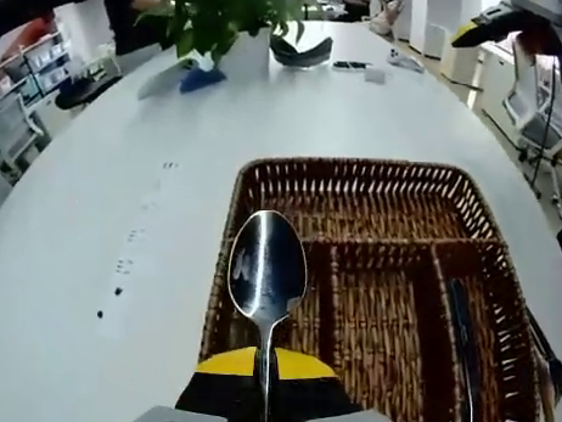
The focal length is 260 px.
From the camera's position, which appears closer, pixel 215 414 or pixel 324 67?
pixel 215 414

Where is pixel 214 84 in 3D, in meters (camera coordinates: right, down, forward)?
(-0.160, -0.316, 0.566)

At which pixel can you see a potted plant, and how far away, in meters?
(229, 12), 0.395 meters

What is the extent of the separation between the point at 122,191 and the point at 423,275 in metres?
0.39

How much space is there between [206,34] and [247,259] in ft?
1.66

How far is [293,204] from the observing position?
10.63 inches

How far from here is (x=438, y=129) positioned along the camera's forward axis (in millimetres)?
385

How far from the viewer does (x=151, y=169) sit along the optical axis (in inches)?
14.00

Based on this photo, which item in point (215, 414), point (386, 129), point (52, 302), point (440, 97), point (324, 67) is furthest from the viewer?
point (324, 67)

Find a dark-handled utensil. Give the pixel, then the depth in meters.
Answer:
[460,333], 0.165 meters

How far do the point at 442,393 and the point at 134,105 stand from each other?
2.604 ft

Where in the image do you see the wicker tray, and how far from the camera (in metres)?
(350, 183), 0.266 metres

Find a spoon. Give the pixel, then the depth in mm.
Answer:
[267,264], 125 mm

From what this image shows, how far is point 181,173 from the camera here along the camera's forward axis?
0.34 metres

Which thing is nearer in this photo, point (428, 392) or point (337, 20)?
point (428, 392)

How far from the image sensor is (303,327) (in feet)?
0.61

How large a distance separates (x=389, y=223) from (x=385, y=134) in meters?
0.19

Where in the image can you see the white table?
(108,201)

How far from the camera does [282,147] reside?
1.175 feet

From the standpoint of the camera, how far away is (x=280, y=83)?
0.53 metres

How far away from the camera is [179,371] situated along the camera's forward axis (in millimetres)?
173

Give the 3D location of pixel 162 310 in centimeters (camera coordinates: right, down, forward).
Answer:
(-11.2, 9.4, 21.1)
